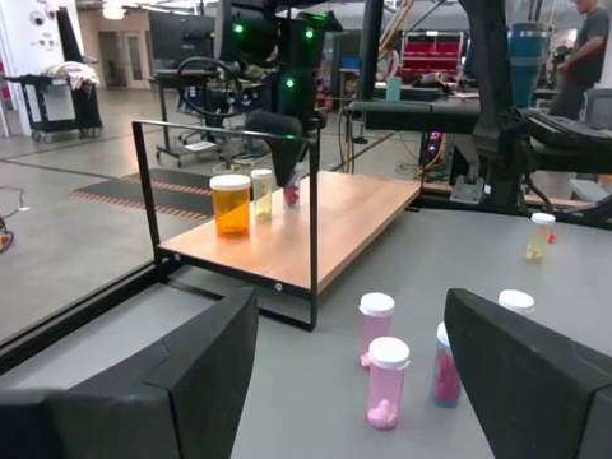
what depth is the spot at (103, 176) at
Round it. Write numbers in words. three hundred thirty-five centimetres
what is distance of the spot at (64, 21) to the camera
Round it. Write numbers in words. three hundred eighty-nine centimetres
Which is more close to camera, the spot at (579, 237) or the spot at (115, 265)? the spot at (579, 237)
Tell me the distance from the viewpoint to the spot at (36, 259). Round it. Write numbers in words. two hundred nine centimetres
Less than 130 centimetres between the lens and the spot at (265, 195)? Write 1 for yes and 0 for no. 1
